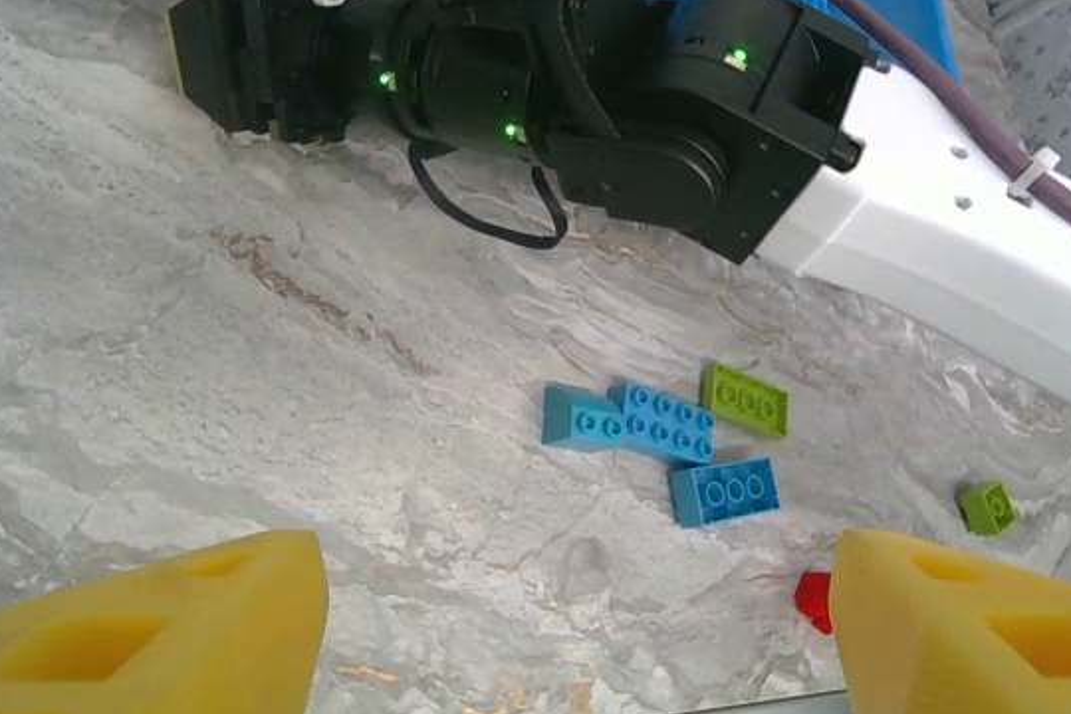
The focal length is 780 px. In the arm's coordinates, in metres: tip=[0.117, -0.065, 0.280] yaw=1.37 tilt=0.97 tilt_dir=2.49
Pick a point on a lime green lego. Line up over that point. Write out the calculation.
Lime green lego: pixel (740, 397)
Going straight down, the gripper lands at: (210, 591)
Offset right in the picture ≈ 0.288 m
Offset up in the picture ≈ 0.115 m
Picture right, in the arm's axes = (cos(yaw), sin(yaw)) = (cos(1.37), sin(1.37)) = (0.199, 0.980)
Picture up, in the arm's axes = (-sin(yaw), cos(yaw)) = (-0.980, 0.199)
Move = offset right · picture right + offset up · picture up = 0.288 · (0.199, 0.980) + 0.115 · (-0.980, 0.199) = (-0.055, 0.305) m
Goal = tip + move = (0.117, -0.065) + (-0.055, 0.305) = (0.062, 0.240) m
Length of the move = √((-0.055)² + 0.305²) = 0.310 m
Lined up before moving (within 0.02 m)? 0.310 ≥ 0.02, so no
